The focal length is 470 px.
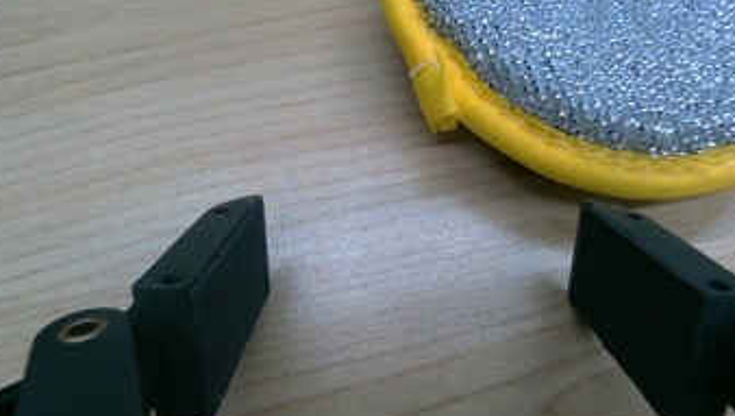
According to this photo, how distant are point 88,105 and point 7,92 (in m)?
0.025

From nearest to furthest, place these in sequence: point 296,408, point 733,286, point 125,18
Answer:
1. point 733,286
2. point 296,408
3. point 125,18

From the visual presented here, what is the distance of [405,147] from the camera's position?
0.428 feet

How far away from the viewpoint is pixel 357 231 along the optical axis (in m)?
0.119

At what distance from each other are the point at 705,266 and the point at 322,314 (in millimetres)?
74

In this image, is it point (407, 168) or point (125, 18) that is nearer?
point (407, 168)

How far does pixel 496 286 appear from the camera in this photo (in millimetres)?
112

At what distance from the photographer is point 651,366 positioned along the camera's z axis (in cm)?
7.3

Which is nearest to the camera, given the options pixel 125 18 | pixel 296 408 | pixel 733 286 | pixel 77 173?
pixel 733 286

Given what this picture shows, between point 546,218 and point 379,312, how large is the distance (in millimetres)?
50

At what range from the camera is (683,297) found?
66 mm

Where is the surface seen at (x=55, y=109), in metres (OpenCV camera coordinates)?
(-0.089, -0.028, 0.135)

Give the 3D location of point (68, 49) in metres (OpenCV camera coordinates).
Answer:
(-0.092, -0.049, 0.146)

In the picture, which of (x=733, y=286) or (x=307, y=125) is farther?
(x=307, y=125)

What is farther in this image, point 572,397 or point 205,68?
point 205,68

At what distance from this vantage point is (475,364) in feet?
0.340

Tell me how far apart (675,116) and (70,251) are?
5.80 inches

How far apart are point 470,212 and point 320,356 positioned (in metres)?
0.051

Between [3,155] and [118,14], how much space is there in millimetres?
58

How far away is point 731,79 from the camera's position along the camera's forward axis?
0.112 metres

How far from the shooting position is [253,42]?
14.8 centimetres

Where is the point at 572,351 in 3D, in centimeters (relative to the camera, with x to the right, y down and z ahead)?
(4.6, 3.2, 10.5)

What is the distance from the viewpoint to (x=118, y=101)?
0.449 ft
